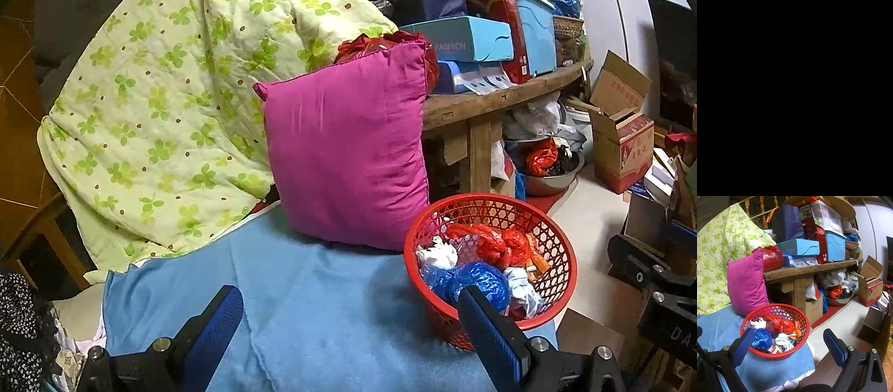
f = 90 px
Depth comparison of pixel <731, 247> and the blue plastic bag @ <762, 339>: the farther is pixel <731, 247>.
The range from the camera to pixel <747, 323> is 29.2 centimeters.
Measured from the camera, the closer of the pale floor @ <839, 321> and the wooden bench @ <809, 271> is the wooden bench.
In camera coordinates, the metal bowl @ <839, 301> has a depth of 113.6 centimeters.
Pixel <867, 307> lies at roughly 110.5 centimeters from the camera.
The camera sees pixel <811, 379> at a depth of 31.3 centimeters.
Depth-wise, the blue cloth @ <718, 331> exceeds the red plastic bag @ <781, 324> by 8.6 centimeters.
